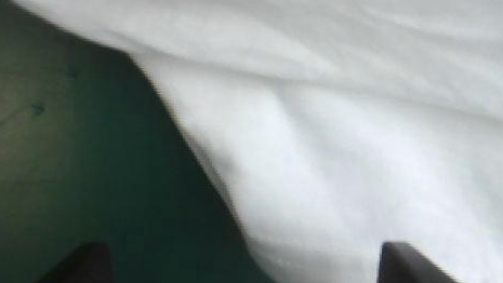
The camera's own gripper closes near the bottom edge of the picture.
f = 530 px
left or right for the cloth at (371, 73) right
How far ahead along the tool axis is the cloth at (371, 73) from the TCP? 2.4 centimetres
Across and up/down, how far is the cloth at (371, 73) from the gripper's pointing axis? 2.9 centimetres right and 4.1 centimetres up
